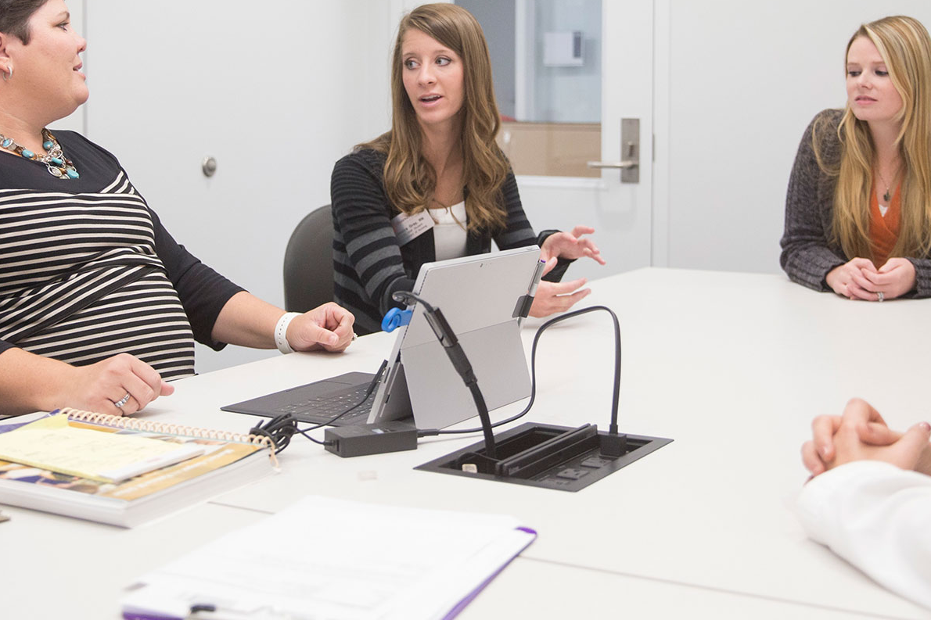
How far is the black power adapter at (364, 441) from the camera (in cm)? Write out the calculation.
Edges: (323, 444), (417, 433)
True size: about 11.1 cm
Apparent size = sqrt((417 - 323)^2 + (444 - 433)^2) = 95 px
Focal length: about 1050 px
Depth = focal length * true size / apparent size = 1050 * 11.1 / 95 = 122.7 cm
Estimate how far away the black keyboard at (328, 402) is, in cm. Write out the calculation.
Edges: (285, 410), (367, 392)
True size: about 11.4 cm
Apparent size = sqrt((367 - 285)^2 + (410 - 392)^2) = 84 px
Depth = focal length * true size / apparent size = 1050 * 11.4 / 84 = 142.5 cm
